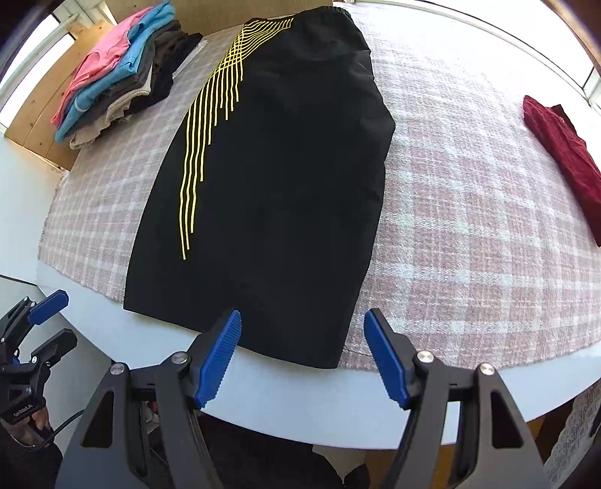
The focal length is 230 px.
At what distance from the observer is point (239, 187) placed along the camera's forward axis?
17.4cm

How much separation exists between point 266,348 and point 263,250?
2.60 inches

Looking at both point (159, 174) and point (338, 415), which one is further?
point (159, 174)

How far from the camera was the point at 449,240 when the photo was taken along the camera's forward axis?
0.478ft

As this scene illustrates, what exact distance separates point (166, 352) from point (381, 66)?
0.376 m

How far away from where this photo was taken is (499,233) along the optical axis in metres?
0.138

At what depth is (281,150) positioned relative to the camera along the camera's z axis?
0.561ft

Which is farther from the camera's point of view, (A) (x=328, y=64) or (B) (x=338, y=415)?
(A) (x=328, y=64)

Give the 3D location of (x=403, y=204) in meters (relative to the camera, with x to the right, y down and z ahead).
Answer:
(0.075, -0.035, 0.158)

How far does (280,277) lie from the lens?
0.149 m

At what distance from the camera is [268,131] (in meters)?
0.179

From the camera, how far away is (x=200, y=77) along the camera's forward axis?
250 millimetres

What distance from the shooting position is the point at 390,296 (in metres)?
0.145

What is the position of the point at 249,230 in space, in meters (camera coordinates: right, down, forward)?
(-0.038, -0.015, 0.163)

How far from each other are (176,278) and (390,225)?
170 mm

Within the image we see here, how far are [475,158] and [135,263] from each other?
0.328 m

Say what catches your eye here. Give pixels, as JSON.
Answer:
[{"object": "crumpled red garment", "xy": [564, 161]}]
